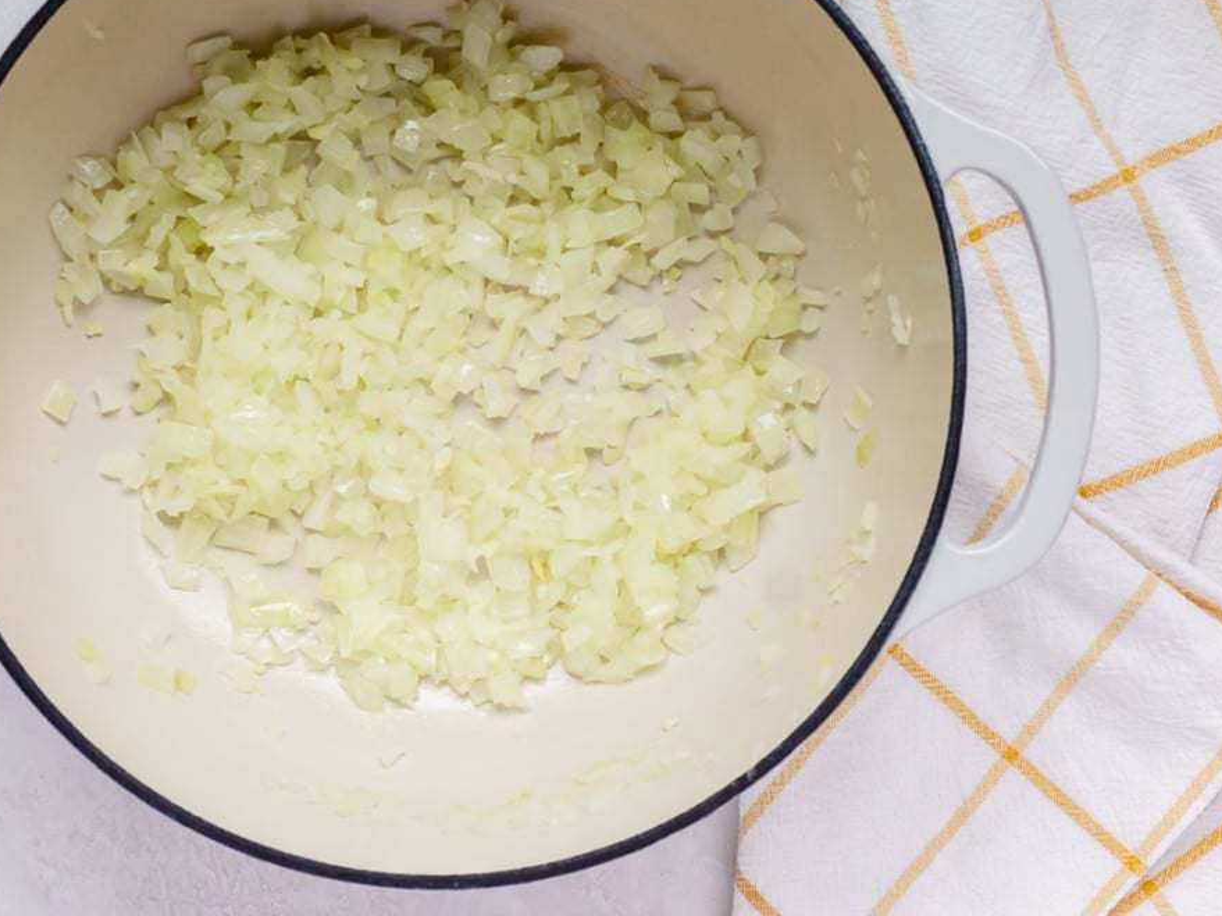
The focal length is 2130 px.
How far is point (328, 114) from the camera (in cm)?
59.0
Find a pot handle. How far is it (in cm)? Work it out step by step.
Location: (1066, 362)
Edge pixels: (1007, 581), (1022, 146)
Span in the image = sqrt((1022 - 1007)^2 + (581 - 146)^2) = 435 px
Physical span ≈ 10.4 cm
Depth = focal length * physical span / span in the image = 2130 * 10.4 / 435 = 50.9 cm
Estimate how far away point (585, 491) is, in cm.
59.6
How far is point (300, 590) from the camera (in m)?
0.600
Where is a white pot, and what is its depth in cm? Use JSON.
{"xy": [300, 723], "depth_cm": 59.2}
